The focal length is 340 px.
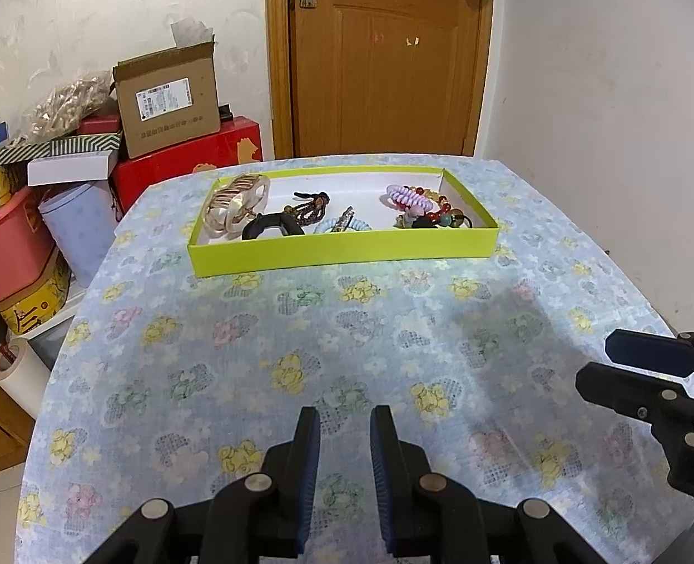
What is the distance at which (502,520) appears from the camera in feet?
0.197

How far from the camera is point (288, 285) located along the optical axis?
0.273 m

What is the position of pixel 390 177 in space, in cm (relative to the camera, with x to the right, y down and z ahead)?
(5.3, -12.8, 40.3)

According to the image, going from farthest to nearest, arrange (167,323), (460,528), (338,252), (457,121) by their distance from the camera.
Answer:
1. (457,121)
2. (338,252)
3. (167,323)
4. (460,528)

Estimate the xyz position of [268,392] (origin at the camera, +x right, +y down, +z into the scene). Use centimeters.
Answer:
(-4.8, 6.6, 19.5)

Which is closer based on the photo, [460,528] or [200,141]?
[460,528]

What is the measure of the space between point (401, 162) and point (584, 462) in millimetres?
464

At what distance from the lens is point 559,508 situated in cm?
13.2

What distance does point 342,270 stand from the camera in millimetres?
288

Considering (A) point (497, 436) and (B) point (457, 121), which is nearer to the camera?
(A) point (497, 436)

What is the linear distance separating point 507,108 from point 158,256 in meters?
1.502

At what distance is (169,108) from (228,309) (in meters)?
0.693

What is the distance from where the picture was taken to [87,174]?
21.63 inches

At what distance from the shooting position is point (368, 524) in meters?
0.135

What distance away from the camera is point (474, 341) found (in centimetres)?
22.9

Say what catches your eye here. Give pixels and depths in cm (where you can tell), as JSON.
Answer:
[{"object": "black hair clip", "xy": [267, 221], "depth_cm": 32.2}, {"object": "purple coil tie", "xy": [408, 196]}, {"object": "wooden door", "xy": [387, 52], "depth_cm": 96.2}, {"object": "shallow lime-green tray", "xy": [343, 252], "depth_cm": 28.6}, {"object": "pink tub", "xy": [6, 246]}, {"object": "paper roll", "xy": [18, 377]}]

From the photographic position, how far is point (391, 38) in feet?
3.062

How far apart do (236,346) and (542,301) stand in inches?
9.97
